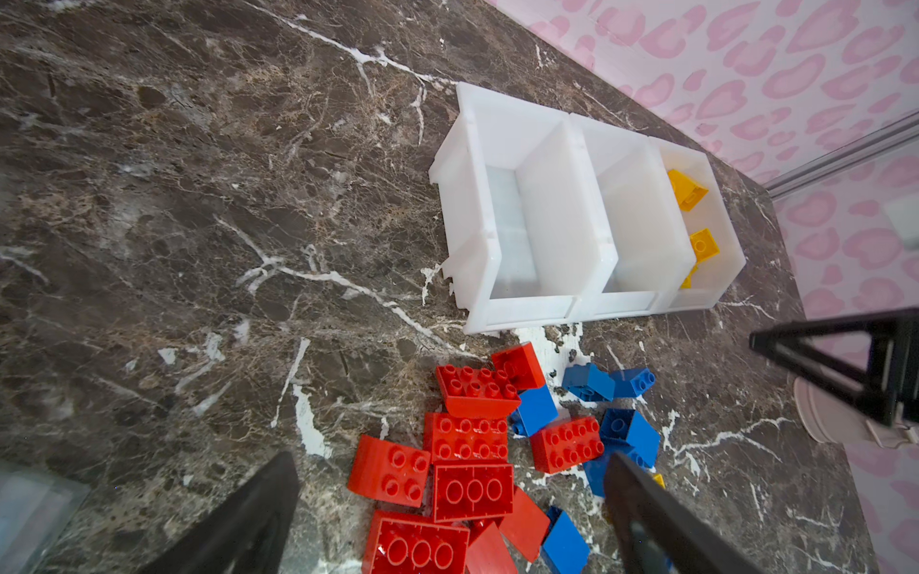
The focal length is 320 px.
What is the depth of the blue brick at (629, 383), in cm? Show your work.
Actual size ~ 4.0 cm
Edge pixels: (614, 386), (655, 380)
Size in pixels = sqrt((655 - 614)**2 + (386 - 380)**2) = 41 px
Depth = focal length * actual size / size in pixels = 320 * 4.0 / 41 = 31.2 cm
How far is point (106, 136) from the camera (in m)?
0.21
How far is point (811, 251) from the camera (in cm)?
65.6
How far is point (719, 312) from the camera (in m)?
0.47
